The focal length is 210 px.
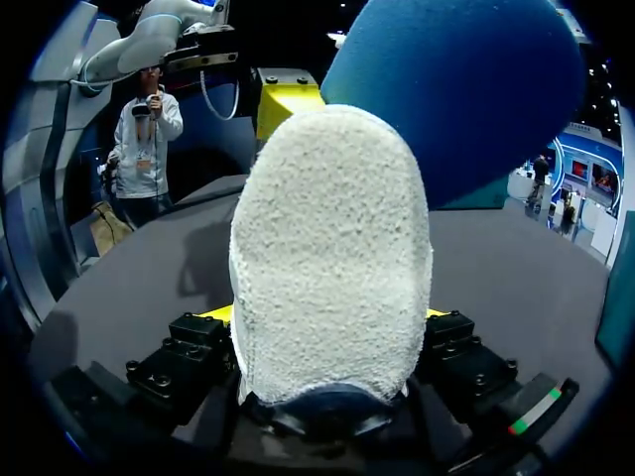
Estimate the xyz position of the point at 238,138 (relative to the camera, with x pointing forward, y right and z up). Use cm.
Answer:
(226.6, -101.9, 110.3)

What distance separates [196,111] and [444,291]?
9.692ft

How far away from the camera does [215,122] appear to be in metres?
2.14

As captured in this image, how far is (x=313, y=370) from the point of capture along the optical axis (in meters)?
0.05

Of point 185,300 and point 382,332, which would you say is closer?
point 382,332

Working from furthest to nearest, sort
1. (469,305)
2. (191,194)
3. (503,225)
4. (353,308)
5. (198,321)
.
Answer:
(191,194)
(503,225)
(469,305)
(198,321)
(353,308)

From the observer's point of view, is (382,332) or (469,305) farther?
(469,305)

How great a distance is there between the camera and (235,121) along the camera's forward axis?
2.19 metres

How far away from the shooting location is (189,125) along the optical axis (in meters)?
2.07

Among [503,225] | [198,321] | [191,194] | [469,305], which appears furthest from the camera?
[191,194]

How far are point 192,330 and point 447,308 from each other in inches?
7.18

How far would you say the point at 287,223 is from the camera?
0.166 ft

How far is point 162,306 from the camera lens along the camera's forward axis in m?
0.14

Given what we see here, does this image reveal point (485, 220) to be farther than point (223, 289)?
Yes

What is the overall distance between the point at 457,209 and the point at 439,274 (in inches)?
11.92

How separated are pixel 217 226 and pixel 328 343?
0.33m

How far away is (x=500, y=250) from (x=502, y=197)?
0.32 m

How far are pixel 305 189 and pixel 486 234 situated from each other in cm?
37.8

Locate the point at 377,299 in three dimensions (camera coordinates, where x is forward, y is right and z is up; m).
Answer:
(0.049, 0.014, -0.018)

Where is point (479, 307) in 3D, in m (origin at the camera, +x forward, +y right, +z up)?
(0.142, 0.143, -0.072)

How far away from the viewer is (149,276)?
0.18 metres

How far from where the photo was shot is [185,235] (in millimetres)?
287

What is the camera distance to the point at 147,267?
0.20 meters
